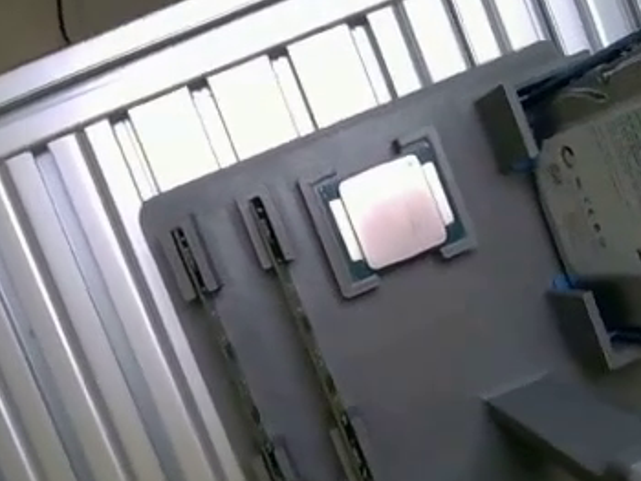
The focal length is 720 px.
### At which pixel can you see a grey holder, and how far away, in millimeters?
480,335, 335 millimetres

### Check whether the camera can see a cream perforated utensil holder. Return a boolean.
False

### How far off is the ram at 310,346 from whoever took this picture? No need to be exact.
328 millimetres.

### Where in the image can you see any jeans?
I don't see any jeans in this image.

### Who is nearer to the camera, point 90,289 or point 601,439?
Point 601,439.

